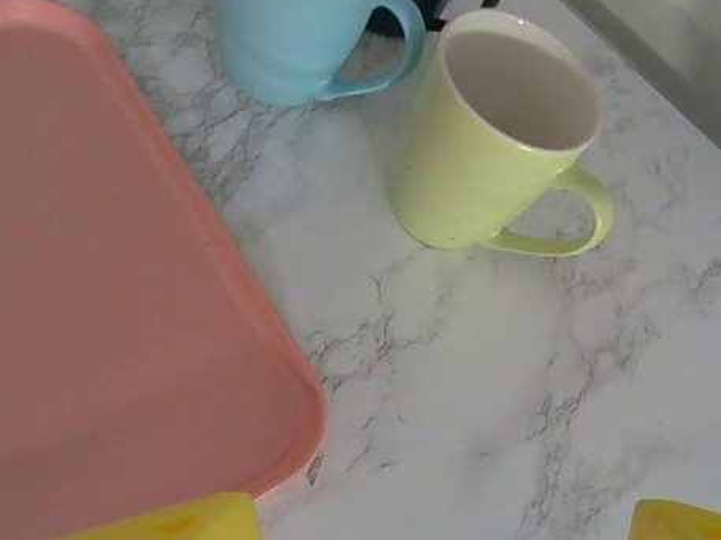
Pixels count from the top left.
If your eyes travel down the frame, which of the pale yellow-green mug located at (496, 157) or the light blue mug located at (289, 15) is the final one they meet? Answer: The pale yellow-green mug.
Suppose the handle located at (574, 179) stays put and the gripper edges left from the camera's view. Does the gap between them shrink? Answer: No.
Which side of the photo, bottom or top, should a crop start from so that the handle disappears before the light blue mug located at (289, 15)? Answer: Bottom.
If the pale yellow-green mug located at (496, 157)'s image x-coordinate (increasing rightward) were mistakenly reported using the light blue mug located at (289, 15)'s, would the value be too large or too small? Answer: Too small.
To centre the pink tray located at (122, 374) in the photo, should the camera be panned right or left? Answer: Left.
Turning the camera which way, right or left, would succeed in moving the handle toward the centre of the frame? Answer: Right.
